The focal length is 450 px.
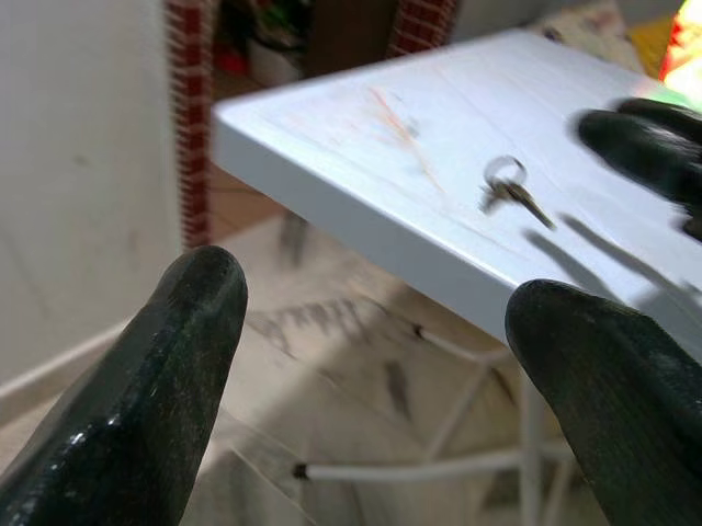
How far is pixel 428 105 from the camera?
44.6 cm

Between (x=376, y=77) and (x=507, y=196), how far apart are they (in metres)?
0.23

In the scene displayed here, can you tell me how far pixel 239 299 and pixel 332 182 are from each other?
8.43 inches

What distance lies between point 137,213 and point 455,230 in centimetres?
71.6

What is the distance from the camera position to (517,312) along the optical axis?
102 mm

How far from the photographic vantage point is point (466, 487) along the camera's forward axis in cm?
87.9

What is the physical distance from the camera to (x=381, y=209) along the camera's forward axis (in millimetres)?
287

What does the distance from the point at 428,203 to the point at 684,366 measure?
9.63 inches

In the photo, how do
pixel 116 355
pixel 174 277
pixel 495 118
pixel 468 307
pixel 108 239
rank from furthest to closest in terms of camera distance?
pixel 108 239 > pixel 495 118 > pixel 468 307 > pixel 174 277 > pixel 116 355

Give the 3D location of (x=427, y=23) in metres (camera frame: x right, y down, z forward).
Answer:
(0.208, -0.694, 1.303)

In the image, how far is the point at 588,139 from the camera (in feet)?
0.73

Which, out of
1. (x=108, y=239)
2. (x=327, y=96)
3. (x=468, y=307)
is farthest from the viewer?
(x=108, y=239)

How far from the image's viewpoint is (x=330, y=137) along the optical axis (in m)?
0.35

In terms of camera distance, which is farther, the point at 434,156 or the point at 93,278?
the point at 93,278

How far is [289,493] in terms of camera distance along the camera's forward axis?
823mm

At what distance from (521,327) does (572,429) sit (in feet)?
0.08

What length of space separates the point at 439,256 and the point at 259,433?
738 millimetres

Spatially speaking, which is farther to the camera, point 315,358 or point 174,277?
point 315,358

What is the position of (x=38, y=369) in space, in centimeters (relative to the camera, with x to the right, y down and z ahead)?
(-58.9, 20.5, 81.9)

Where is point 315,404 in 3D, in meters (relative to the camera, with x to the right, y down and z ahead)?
(-0.086, 0.306, 0.933)

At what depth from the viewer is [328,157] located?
0.32 m

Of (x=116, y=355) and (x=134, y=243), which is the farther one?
(x=134, y=243)

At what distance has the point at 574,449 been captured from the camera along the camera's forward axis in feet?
0.26
